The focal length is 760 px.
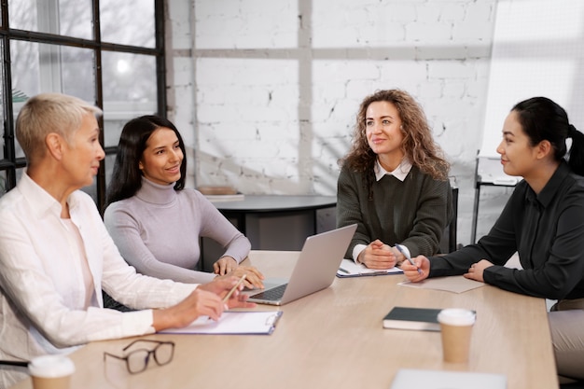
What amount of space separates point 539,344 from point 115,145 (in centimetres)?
298

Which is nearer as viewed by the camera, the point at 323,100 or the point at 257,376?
the point at 257,376

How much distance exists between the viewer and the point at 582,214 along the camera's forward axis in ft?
7.23

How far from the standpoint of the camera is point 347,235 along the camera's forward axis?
220 cm

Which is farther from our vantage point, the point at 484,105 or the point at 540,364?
the point at 484,105

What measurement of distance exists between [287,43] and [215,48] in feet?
1.47

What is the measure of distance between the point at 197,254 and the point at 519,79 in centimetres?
221

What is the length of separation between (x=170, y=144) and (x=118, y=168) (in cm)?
20

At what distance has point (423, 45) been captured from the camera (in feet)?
14.3

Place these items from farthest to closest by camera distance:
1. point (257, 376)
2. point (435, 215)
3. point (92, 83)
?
1. point (92, 83)
2. point (435, 215)
3. point (257, 376)

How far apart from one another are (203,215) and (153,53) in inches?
81.8

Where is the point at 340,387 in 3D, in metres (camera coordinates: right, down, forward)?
(0.09, 0.37, 1.45)

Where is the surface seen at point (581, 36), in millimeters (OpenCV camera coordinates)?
(1512, -823, 3961)

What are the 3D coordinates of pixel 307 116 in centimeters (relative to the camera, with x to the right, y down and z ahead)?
(9, -47, 455)

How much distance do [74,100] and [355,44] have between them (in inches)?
108

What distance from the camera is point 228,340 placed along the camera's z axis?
1731mm

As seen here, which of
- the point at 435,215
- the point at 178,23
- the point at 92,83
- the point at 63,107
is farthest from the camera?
the point at 178,23

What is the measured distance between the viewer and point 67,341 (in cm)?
175

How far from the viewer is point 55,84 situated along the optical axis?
3547 mm

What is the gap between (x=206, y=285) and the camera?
2.03m

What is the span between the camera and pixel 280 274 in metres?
2.42

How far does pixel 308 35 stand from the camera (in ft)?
14.7

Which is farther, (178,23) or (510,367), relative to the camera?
(178,23)
